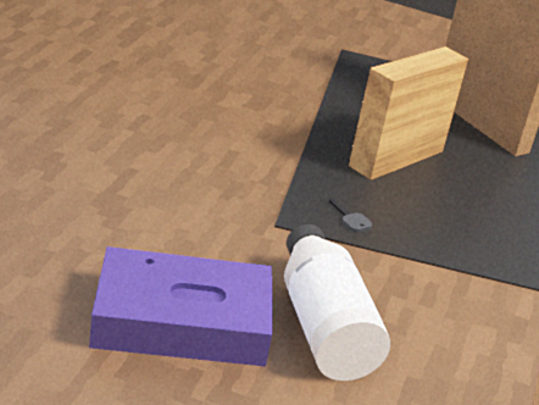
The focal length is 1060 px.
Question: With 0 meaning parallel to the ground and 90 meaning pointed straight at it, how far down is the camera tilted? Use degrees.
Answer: 32

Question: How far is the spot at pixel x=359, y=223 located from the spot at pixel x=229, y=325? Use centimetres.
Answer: 21.3

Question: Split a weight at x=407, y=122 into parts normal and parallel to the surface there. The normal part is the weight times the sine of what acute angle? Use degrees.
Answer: 0

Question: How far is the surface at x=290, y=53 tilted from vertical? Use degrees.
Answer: 90

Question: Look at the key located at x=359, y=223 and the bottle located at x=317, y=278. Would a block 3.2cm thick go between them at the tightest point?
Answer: yep

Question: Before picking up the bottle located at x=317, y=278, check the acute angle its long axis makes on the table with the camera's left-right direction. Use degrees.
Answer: 77

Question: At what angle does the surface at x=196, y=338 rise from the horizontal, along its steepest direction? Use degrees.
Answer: 90

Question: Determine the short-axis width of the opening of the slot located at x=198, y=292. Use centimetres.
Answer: 1.9

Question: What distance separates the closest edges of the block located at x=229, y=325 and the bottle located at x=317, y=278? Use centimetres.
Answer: 1.0

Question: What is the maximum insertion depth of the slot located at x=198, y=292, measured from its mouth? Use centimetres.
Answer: 0.5

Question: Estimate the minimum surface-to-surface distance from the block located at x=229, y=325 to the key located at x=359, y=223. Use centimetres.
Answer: 12.4

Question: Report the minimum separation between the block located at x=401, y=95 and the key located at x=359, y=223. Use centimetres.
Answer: 5.9

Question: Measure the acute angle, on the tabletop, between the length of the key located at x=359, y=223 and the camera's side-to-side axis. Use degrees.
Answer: 57

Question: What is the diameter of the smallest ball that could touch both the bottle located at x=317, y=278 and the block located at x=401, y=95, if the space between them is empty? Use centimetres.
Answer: 15.4

